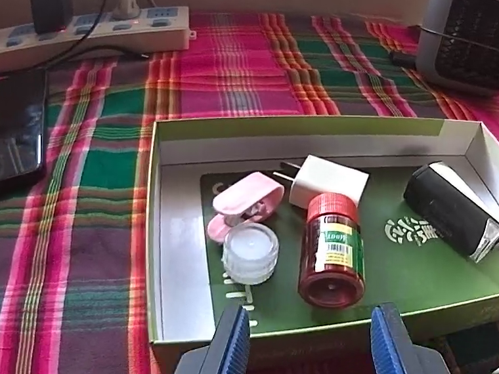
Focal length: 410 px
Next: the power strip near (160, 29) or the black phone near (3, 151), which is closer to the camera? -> the black phone
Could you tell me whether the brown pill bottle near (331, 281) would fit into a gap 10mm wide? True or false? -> false
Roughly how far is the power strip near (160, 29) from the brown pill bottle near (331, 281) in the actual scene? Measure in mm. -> 315mm
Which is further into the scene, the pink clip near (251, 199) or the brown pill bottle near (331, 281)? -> the pink clip
